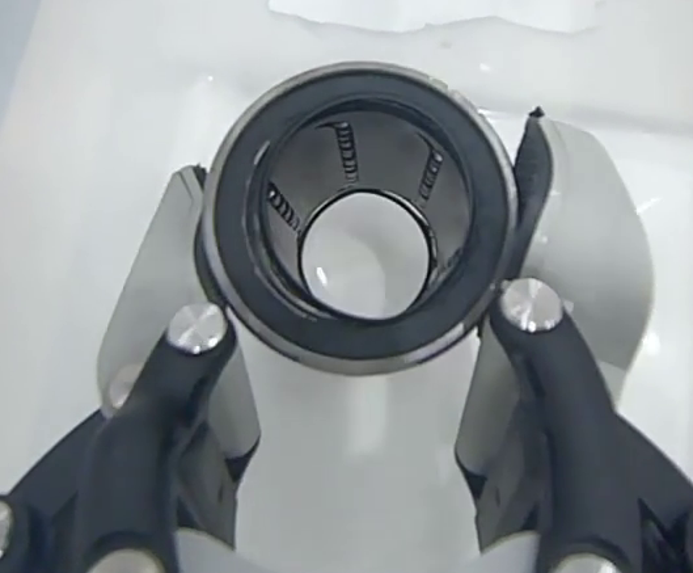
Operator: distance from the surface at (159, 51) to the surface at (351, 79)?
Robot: 104 mm
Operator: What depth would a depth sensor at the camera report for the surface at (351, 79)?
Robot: 106 mm
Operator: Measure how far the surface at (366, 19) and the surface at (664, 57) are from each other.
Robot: 78 mm
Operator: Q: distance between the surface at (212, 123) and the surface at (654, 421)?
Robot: 159 mm
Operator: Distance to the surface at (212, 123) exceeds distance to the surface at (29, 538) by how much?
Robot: 119 mm
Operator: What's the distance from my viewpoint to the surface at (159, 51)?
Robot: 184 mm
